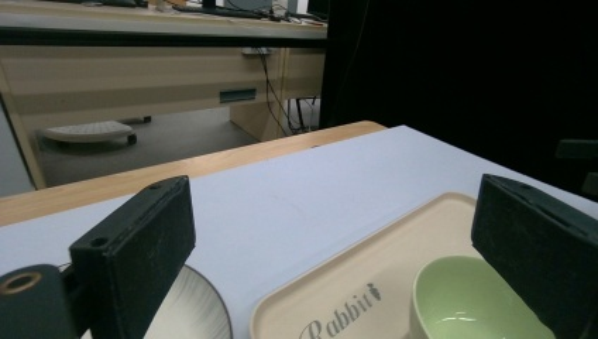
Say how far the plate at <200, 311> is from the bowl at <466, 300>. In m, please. roughly 0.217 m
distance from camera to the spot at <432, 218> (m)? The depth is 0.406 m.
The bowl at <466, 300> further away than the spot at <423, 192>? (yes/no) No
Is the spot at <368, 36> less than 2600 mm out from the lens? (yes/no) Yes
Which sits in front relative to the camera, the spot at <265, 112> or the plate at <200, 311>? That's the plate at <200, 311>.
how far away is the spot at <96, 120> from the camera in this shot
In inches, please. That's 46.8 in.
